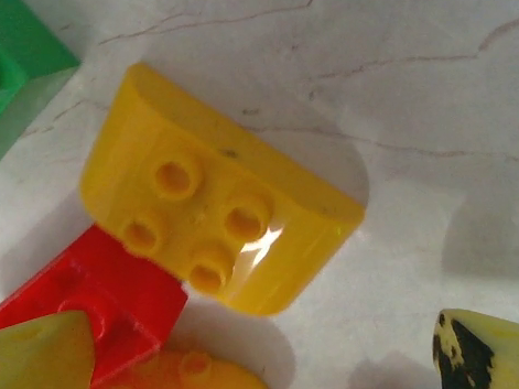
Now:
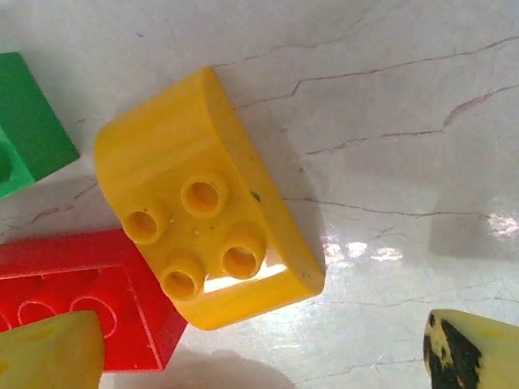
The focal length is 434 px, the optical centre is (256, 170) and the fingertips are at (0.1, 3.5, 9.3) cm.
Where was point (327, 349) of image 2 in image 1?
[323, 301]
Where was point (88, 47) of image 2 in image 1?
out of view
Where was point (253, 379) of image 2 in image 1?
[242, 327]
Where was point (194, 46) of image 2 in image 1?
out of view
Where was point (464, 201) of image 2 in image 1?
[492, 141]
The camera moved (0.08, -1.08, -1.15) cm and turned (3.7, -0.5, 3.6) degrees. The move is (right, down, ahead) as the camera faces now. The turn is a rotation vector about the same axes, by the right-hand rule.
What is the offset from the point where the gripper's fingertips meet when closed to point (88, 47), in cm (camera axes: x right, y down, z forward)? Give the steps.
In image 1: out of view, so can't triangulate
Estimated depth ~ 10.7 cm
Right of the camera = (x - centre x) * depth / focal length = (88 - 256) * 10.7 / 434 = -4.1 cm
Down from the camera = (y - centre y) * depth / focal length = (47 - 170) * 10.7 / 434 = -3.0 cm
From the fingertips = (right, down, depth) - fingertips = (-4.1, -3.0, 10.7) - (0.1, 3.5, 9.3) = (-4.2, -6.5, 1.4) cm
If I closed now, would that point be between the fingertips? no
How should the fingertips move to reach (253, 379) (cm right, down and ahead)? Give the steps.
In image 1: (242, 327)
Lens distortion: small
Corrected for the turn = (242, 327) rotated by (-3.7, 0.5, -3.6) degrees = (257, 360)
Disparity in y = 360 - 379 = -19 px
Pixels from centre = 360 - 170 = 190 px
Depth = (focal length * move down - pixels from centre * move ahead) / disparity = (434 * (-1.08) - 190 * (-1.15)) / (-19) = (-468.72 - (-218.5)) / (-19) = -250.22 / (-19) = 13.2 cm
Right of the camera = (x - centre x) * depth / focal length = (253 - 256) * 13.2 / 434 = -0.1 cm
Down from the camera = (y - centre y) * depth / focal length = (379 - 170) * 13.2 / 434 = 6.4 cm
From the fingertips = (right, down, depth) - fingertips = (-0.1, 6.4, 13.2) - (0.1, 3.5, 9.3) = (-0.2, 2.9, 3.9) cm
If I closed now, would that point be between the fingertips? no
